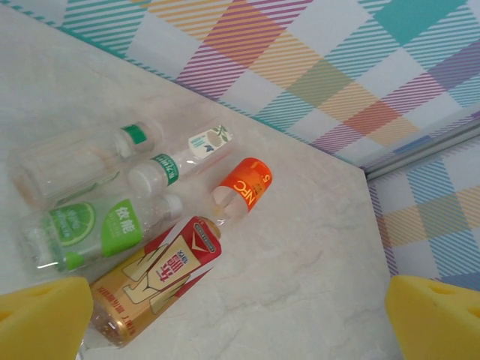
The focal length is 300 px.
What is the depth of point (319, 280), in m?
0.515
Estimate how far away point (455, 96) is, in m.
0.573
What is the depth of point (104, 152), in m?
0.333
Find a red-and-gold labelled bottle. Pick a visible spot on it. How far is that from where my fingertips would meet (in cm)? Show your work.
Where the fingertips would meet: pixel (238, 292), depth: about 9.3 cm
Red-and-gold labelled bottle: pixel (136, 292), depth: about 26.2 cm
Ahead = object depth - fingertip depth = 26.2 - 9.3 = 16.9 cm
Right of the fingertips: about -9.0 cm
Down from the fingertips: about 6.5 cm
Straight-line distance = sqrt(ahead^2 + right^2 + down^2) = sqrt(16.9^2 + (-9.0)^2 + 6.5^2) = 20.2 cm
